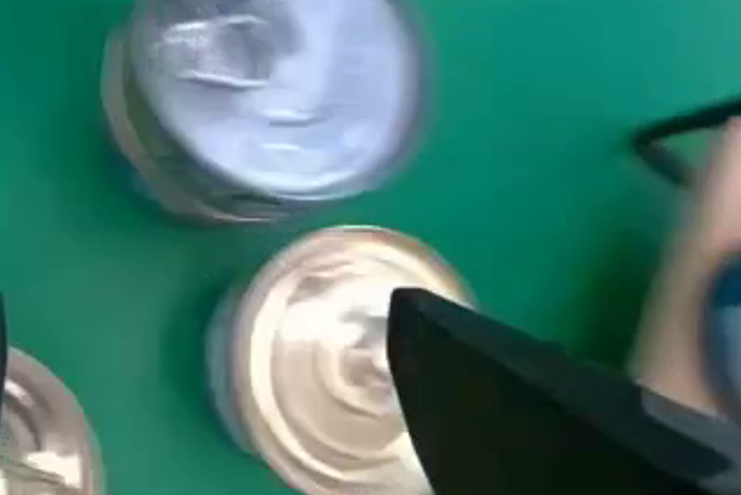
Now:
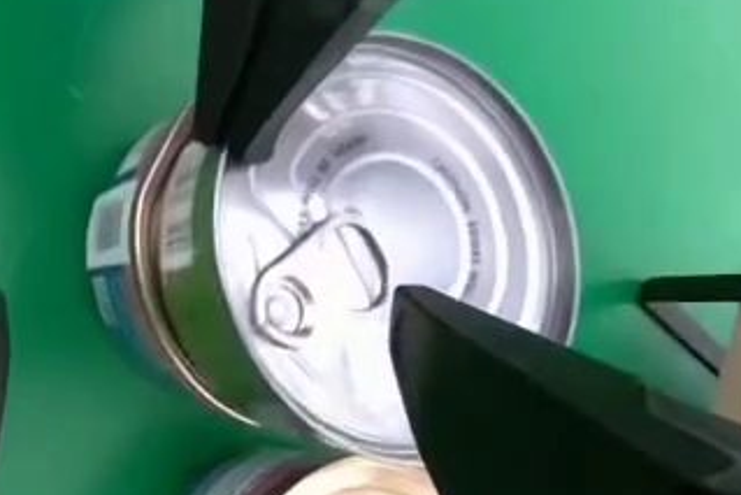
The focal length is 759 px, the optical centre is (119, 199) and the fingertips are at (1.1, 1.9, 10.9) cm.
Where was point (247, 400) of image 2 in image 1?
[234, 201]
